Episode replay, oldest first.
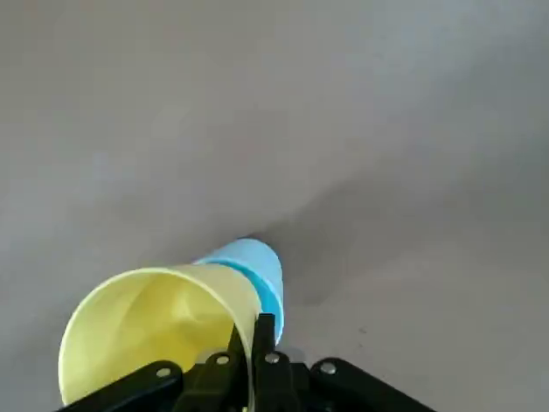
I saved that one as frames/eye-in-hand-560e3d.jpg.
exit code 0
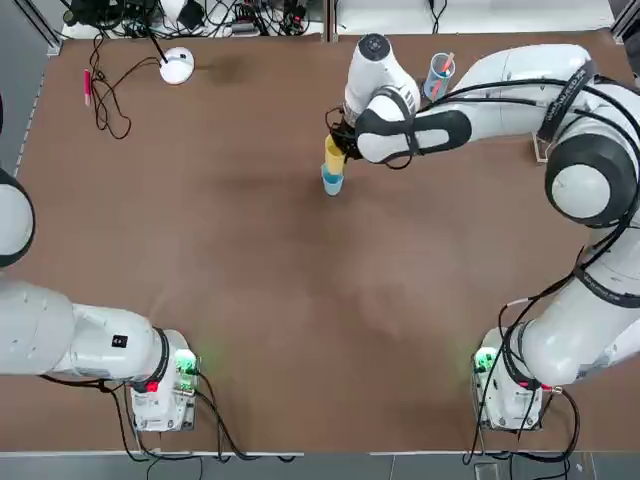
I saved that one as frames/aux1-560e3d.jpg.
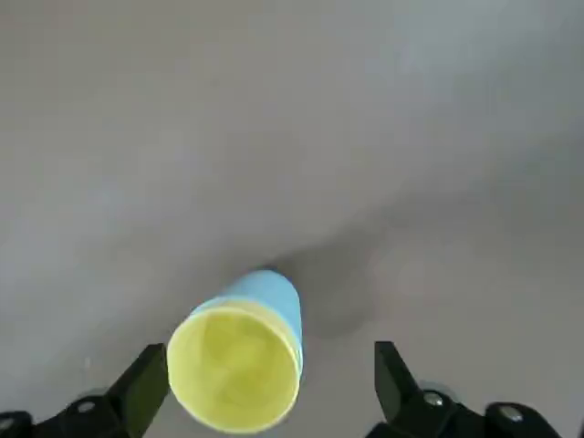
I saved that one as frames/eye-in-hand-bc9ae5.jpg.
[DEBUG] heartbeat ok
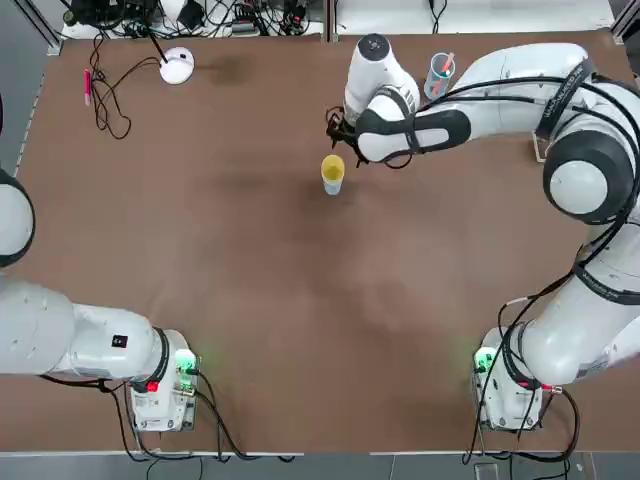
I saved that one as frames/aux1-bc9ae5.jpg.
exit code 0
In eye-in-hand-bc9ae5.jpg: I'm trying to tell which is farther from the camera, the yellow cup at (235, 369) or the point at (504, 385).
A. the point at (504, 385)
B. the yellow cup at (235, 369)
A
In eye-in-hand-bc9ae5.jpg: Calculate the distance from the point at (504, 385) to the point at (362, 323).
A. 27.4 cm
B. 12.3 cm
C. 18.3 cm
B
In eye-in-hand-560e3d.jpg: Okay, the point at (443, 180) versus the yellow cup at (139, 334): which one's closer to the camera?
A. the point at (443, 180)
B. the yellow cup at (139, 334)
B
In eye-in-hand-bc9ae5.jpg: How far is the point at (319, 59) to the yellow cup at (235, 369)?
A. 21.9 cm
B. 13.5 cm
A
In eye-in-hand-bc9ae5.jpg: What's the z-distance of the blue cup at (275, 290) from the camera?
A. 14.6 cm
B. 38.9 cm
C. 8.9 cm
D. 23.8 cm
D
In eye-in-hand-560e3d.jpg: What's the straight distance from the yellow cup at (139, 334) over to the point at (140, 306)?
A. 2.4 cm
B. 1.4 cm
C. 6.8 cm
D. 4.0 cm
B
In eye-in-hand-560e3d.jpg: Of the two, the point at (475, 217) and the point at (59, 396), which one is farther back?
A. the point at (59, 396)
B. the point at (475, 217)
A
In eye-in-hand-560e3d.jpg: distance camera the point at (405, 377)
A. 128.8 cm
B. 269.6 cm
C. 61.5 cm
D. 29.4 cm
D
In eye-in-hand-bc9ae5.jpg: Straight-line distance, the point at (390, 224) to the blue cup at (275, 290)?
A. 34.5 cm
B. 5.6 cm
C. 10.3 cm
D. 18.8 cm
C
